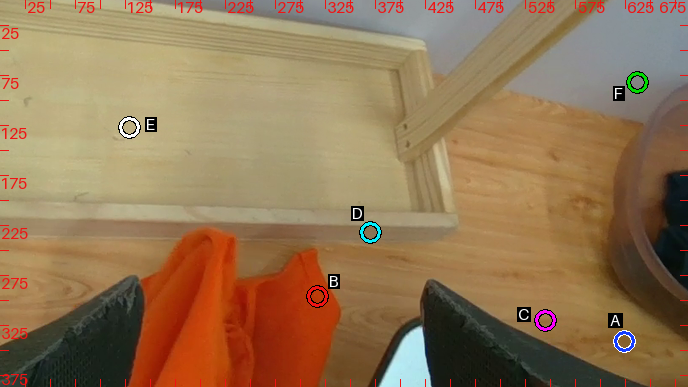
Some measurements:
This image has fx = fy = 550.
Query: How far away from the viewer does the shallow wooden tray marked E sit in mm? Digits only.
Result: 544
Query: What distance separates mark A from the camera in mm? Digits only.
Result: 691
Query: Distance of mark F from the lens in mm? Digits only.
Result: 773
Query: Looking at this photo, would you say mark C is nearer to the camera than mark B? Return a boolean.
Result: false
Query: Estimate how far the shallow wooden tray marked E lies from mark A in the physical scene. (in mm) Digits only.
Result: 625
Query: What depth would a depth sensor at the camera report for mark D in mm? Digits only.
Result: 579
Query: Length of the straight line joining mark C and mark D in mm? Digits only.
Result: 244
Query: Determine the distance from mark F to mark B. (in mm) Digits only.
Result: 533
